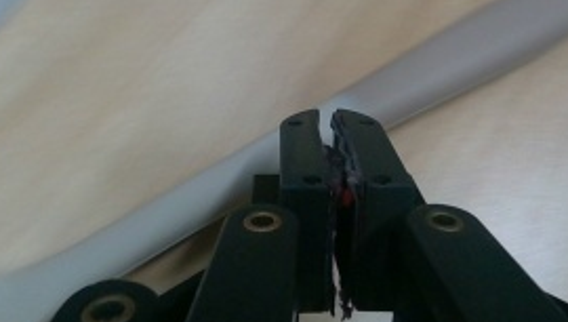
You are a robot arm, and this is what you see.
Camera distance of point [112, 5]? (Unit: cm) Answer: around 16.5 centimetres
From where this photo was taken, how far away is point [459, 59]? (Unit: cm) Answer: around 14.7 centimetres
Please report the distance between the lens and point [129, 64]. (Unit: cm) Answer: around 15.5 centimetres
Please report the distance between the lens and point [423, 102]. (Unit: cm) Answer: around 14.4 centimetres
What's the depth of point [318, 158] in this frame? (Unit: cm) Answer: around 8.6 centimetres
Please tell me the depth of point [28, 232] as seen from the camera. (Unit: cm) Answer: around 13.0 centimetres
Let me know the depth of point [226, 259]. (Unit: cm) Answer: around 6.5 centimetres
